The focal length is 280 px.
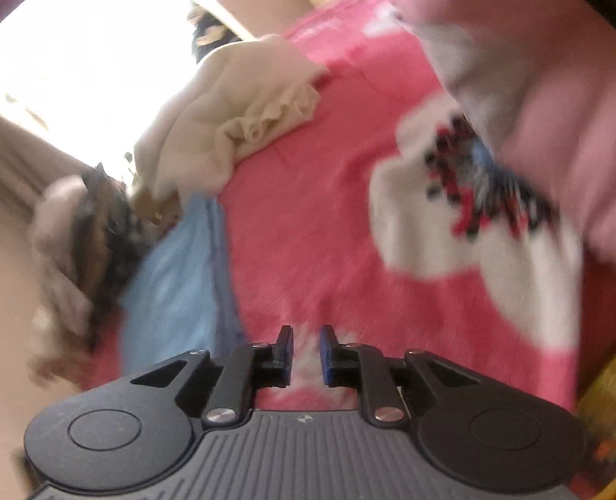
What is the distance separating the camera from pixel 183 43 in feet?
4.754

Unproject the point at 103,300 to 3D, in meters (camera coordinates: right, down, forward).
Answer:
(-0.394, 0.069, 0.443)

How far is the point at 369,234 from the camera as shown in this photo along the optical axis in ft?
0.561

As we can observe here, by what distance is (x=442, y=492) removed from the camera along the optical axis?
34 mm

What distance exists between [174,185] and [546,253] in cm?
42.3

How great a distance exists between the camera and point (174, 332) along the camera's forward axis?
0.801ft

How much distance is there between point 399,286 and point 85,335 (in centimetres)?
66.4

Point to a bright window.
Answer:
(77, 57)

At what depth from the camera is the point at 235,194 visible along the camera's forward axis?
30.9 cm

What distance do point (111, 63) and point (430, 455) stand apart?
2623 mm

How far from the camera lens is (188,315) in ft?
0.787

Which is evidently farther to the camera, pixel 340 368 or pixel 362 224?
pixel 362 224

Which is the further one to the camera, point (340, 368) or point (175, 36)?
point (175, 36)

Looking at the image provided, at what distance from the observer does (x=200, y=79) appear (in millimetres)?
334

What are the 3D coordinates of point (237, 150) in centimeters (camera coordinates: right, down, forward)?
(-9.6, -15.3, 35.3)

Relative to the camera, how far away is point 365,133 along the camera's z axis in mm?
217

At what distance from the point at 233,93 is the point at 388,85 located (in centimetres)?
21.6

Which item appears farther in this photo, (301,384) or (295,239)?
(295,239)
